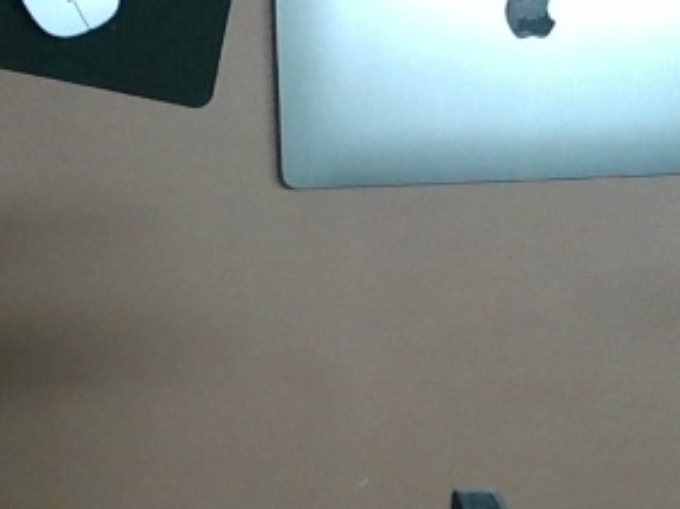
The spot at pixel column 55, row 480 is 0 cm above the table.
